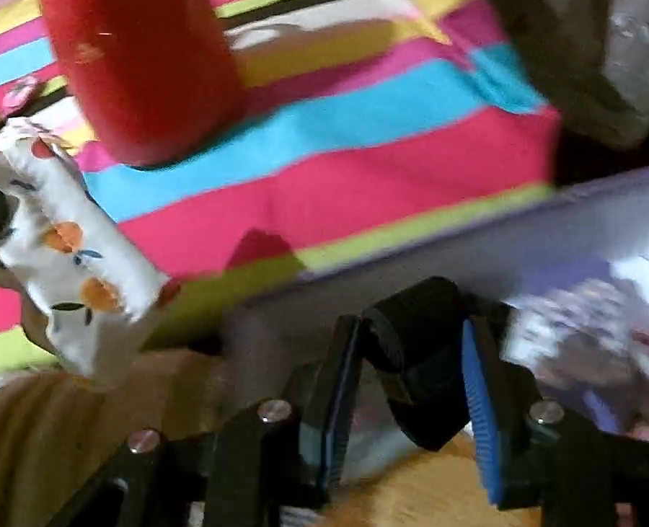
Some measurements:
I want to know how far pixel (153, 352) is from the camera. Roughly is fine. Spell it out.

two hundred forty-five millimetres

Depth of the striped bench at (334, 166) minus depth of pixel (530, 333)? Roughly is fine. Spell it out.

forty-six millimetres

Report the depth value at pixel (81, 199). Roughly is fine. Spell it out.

one hundred forty-three millimetres

